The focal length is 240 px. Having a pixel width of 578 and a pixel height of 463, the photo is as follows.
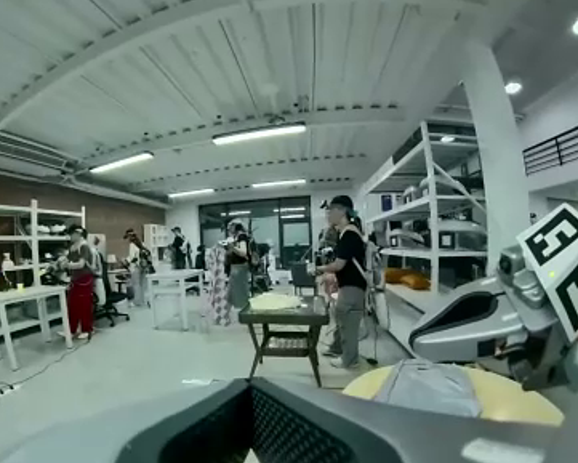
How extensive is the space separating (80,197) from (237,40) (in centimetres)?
424.1

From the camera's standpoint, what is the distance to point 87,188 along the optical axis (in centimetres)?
379.6

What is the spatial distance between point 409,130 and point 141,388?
186.69 inches

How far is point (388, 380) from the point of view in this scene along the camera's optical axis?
0.619 m

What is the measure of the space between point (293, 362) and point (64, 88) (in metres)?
3.680

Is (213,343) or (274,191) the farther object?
(274,191)

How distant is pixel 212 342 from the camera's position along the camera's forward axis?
99.96 inches

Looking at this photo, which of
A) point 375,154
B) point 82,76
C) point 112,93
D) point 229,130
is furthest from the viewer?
point 375,154

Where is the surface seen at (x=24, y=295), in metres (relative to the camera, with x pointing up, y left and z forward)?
(-0.605, 2.759, 1.578)

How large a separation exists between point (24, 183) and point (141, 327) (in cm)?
317.5

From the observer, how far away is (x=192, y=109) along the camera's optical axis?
2.814 meters

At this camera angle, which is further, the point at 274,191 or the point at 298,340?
the point at 274,191

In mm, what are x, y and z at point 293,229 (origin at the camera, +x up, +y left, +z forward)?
(37, -110, 5352)

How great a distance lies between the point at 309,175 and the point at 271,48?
3.381 metres

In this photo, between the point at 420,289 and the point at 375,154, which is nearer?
the point at 420,289

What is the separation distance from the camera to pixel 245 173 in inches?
204.51

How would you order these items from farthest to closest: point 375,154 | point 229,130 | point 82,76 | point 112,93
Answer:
point 375,154 > point 229,130 > point 112,93 > point 82,76

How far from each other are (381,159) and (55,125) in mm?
5824

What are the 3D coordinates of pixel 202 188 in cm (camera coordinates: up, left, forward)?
(100.2, 189.5, 516.4)

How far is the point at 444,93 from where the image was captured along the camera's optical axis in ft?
7.404

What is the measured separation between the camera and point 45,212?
2.598 meters

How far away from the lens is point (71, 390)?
1.209 metres

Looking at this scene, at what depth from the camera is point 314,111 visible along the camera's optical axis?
3207 mm
